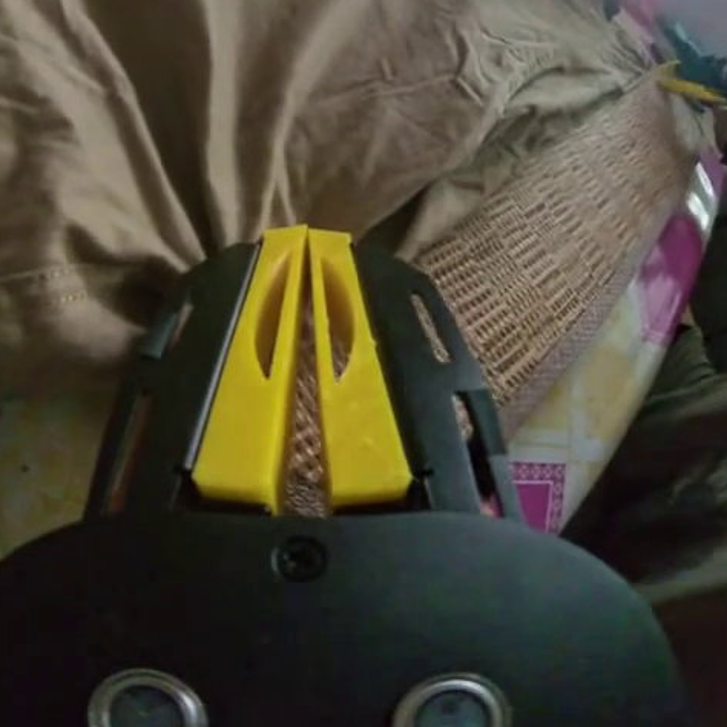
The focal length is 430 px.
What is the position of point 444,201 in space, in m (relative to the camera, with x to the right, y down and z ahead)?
(0.055, -0.104, 0.270)

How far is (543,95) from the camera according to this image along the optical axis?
0.35m

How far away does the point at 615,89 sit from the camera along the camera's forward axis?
451 mm

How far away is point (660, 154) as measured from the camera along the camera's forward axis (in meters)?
0.45

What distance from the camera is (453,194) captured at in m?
0.28

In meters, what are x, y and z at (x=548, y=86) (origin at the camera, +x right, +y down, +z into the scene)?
(0.202, -0.268, 0.362)

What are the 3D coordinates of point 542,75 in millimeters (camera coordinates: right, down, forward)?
(199, -283, 364)

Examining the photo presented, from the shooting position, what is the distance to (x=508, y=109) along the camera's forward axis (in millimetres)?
318

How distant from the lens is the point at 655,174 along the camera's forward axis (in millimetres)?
424

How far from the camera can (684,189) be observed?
46.1 centimetres

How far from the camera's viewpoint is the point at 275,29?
0.20 m

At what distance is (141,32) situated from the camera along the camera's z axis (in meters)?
0.16
